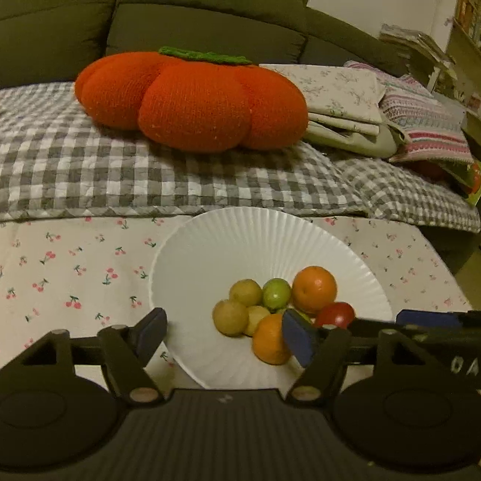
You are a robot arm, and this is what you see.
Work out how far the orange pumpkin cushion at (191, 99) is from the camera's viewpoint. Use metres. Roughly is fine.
I'd estimate 0.27 m.
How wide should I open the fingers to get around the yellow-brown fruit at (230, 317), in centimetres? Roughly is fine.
3 cm or so.
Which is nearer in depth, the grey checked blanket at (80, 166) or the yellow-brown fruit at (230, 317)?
The yellow-brown fruit is in front.
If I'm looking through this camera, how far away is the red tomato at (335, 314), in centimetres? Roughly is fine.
Maybe 20 cm.
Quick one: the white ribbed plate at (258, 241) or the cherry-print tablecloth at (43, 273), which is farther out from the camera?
The white ribbed plate is deeper.
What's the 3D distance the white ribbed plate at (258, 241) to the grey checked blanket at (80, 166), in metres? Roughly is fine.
That's roughly 0.22 m.
